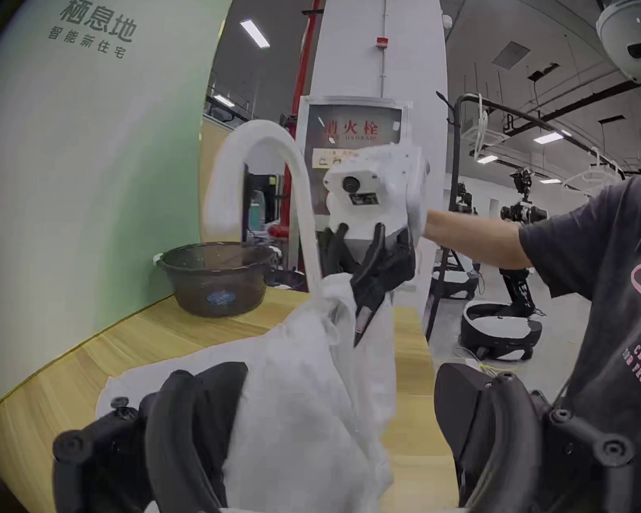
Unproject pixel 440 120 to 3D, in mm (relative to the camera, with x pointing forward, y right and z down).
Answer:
(1267, 810, -961)

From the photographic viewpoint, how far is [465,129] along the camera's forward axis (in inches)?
183.00

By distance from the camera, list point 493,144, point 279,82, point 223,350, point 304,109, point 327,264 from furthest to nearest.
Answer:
point 279,82 > point 493,144 > point 304,109 > point 223,350 > point 327,264

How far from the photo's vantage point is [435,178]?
136.7 cm

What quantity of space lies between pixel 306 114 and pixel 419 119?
76.9 cm

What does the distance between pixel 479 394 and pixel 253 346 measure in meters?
0.46

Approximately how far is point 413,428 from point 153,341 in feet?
1.86

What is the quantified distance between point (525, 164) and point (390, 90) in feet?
19.91

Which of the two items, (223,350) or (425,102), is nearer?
(223,350)

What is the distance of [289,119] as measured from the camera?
60.35 inches

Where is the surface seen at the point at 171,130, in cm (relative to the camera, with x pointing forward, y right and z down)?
(59.7, -51.3, -42.2)

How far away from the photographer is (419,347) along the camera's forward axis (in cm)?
48.3

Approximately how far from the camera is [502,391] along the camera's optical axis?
53 millimetres

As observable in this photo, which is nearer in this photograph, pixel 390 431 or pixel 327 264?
pixel 327 264

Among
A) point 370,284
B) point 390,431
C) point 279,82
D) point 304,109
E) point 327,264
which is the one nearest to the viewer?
point 370,284

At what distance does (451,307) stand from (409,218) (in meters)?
2.76

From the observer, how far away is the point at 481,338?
1.38 meters

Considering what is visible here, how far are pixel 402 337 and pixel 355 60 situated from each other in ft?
6.01

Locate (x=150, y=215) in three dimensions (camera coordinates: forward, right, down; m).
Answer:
(0.582, -0.531, -0.129)

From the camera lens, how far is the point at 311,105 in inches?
48.61

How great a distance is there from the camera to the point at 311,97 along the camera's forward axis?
122.0 centimetres

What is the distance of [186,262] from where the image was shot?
703 mm

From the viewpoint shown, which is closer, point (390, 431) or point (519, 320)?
point (390, 431)
